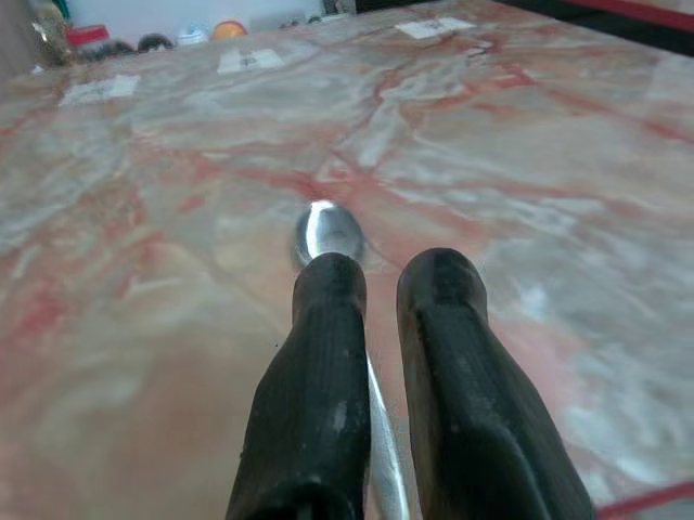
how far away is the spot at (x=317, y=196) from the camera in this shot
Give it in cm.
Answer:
32.2
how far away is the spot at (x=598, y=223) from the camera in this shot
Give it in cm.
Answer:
26.3
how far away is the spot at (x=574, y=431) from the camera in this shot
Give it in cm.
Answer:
16.7
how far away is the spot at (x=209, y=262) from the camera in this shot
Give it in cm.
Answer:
27.5
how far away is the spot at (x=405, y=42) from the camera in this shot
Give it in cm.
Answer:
63.5
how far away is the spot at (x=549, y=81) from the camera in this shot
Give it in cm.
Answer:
45.3
